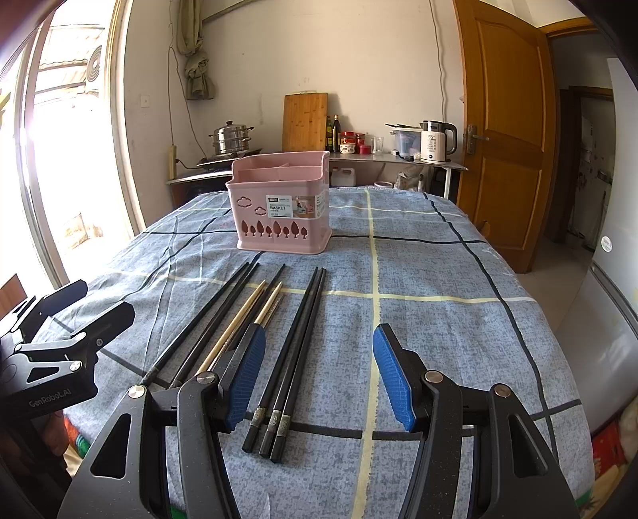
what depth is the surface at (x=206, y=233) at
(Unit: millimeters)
438 mm, roughly.
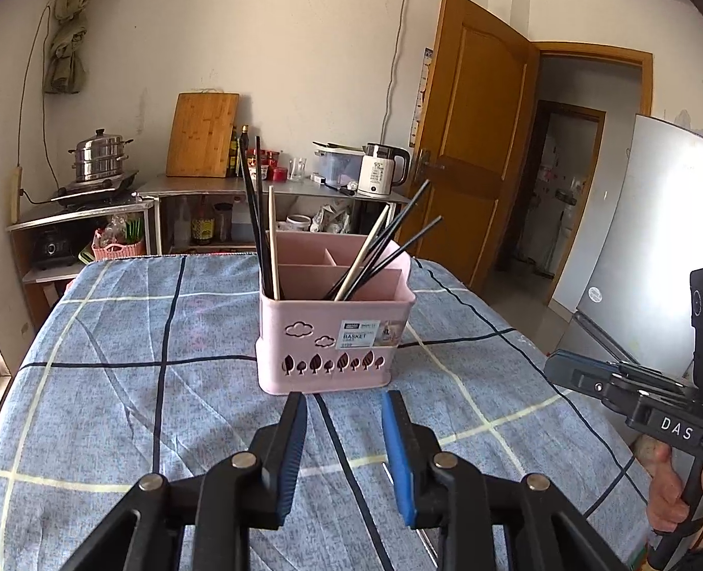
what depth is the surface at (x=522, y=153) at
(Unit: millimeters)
1606 mm, roughly.
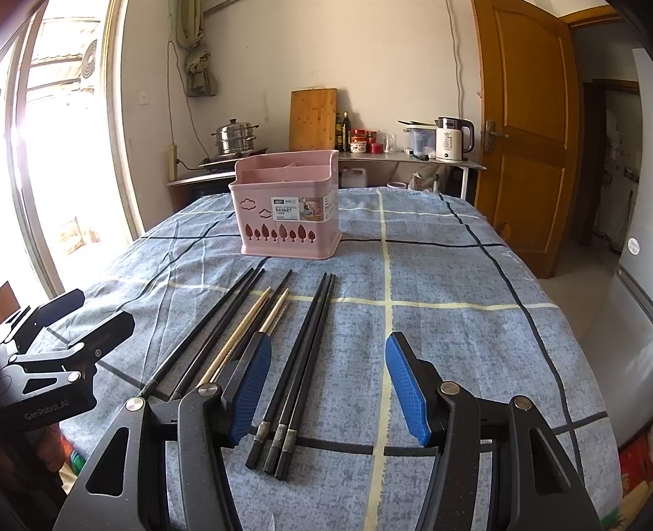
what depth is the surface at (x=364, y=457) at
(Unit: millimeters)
129 mm, roughly.
